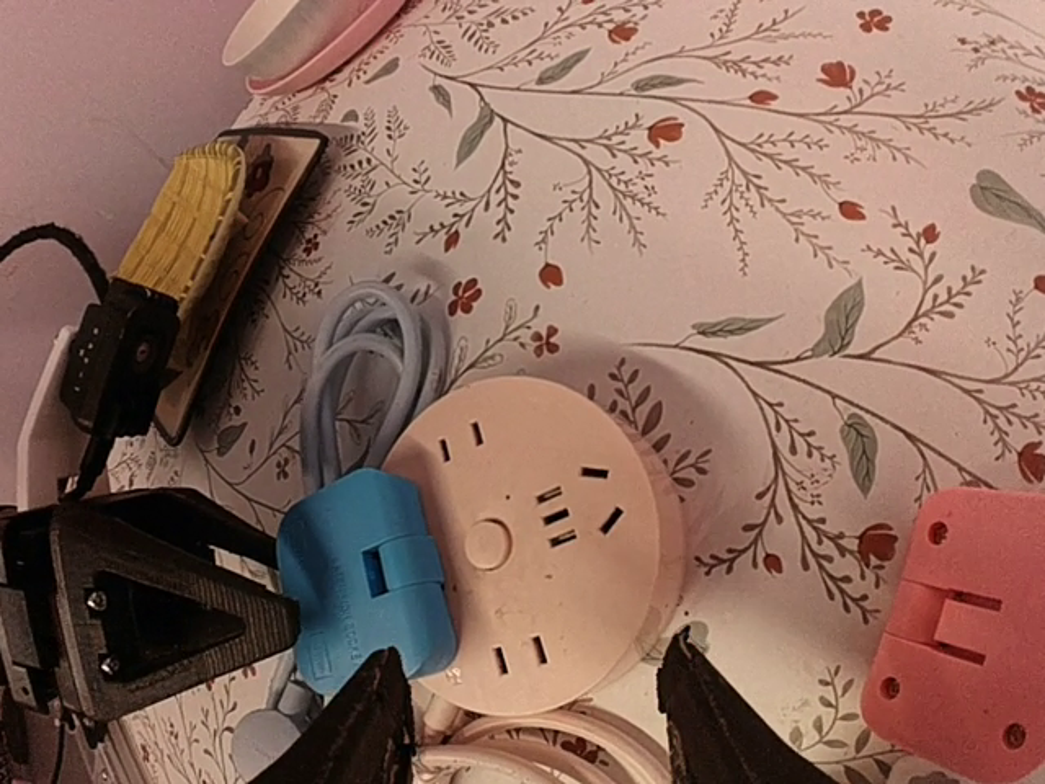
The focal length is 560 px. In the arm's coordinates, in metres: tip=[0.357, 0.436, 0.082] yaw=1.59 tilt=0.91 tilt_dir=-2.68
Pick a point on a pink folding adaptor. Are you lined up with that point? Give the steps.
Pink folding adaptor: pixel (956, 686)
Spot straight below the gripper: (615, 647)
Gap right in the image ≈ 0.084 m
Gap up in the image ≈ -0.019 m
Image right, in the arm's axes = (cos(yaw), sin(yaw)) = (cos(1.59), sin(1.59)) = (-0.019, 1.000)
Image up, in the arm's axes = (-sin(yaw), cos(yaw)) = (-1.000, -0.019)
Move = gap right * image right + gap up * image up = 0.084 * (-0.019, 1.000) + (-0.019) * (-1.000, -0.019) = (0.017, 0.084) m
New position = tip + move = (0.357, 0.436) + (0.017, 0.084) = (0.374, 0.520) m
Distance to move = sqrt(0.017^2 + 0.084^2) = 0.086 m
Lined up (within 0.02 m)? 0.086 >= 0.02, so no
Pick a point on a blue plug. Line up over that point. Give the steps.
Blue plug: pixel (361, 567)
Spot straight below the gripper: (615, 647)
Gap right in the image ≈ -0.072 m
Gap up in the image ≈ 0.021 m
Image right, in the arm's axes = (cos(yaw), sin(yaw)) = (cos(1.59), sin(1.59)) = (-0.019, 1.000)
Image up, in the arm's axes = (-sin(yaw), cos(yaw)) = (-1.000, -0.019)
Move = gap right * image right + gap up * image up = -0.072 * (-0.019, 1.000) + 0.021 * (-1.000, -0.019) = (-0.020, -0.072) m
New position = tip + move = (0.357, 0.436) + (-0.020, -0.072) = (0.337, 0.364) m
Distance to move = sqrt((-0.020)^2 + (-0.072)^2) = 0.075 m
Lined up before moving (within 0.02 m)? 0.075 >= 0.02, so no
